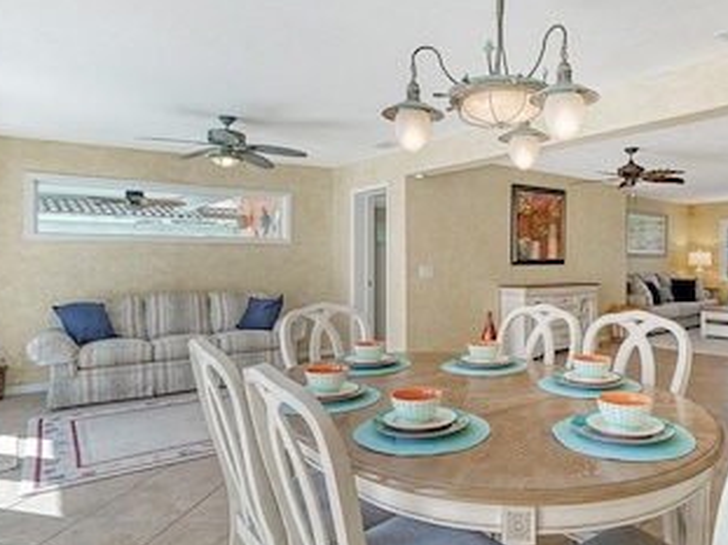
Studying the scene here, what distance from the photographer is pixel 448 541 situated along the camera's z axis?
1445mm

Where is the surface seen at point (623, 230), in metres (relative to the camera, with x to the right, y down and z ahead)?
(3.89, -0.63, 7.39)

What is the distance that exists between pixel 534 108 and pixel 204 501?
2506 mm

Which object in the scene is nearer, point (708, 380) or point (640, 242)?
point (708, 380)

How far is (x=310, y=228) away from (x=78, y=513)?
4212 millimetres

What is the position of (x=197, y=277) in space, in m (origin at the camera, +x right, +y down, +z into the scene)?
(-1.62, 0.04, 6.34)

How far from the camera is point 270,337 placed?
5.70 meters

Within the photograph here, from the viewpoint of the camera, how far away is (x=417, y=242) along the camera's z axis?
550 cm

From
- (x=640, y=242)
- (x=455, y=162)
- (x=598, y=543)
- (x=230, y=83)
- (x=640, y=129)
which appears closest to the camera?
(x=598, y=543)

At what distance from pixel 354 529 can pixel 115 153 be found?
570cm

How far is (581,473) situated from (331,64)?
2723 mm

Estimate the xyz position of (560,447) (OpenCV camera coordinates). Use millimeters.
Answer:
(502, 441, 1291)

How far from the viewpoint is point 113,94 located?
13.6 ft

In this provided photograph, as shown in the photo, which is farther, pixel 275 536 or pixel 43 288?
pixel 43 288

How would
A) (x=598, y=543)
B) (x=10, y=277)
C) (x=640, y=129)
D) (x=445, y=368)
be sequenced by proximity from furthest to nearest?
(x=10, y=277)
(x=640, y=129)
(x=445, y=368)
(x=598, y=543)

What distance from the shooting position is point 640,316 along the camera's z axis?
2055 millimetres

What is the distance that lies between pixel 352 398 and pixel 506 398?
0.51 metres

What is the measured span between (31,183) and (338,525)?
18.5 ft

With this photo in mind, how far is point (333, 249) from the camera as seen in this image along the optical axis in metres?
6.91

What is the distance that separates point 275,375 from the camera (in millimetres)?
1271

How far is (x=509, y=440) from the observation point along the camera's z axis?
1375 millimetres

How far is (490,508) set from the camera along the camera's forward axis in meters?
1.12

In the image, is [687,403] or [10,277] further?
[10,277]
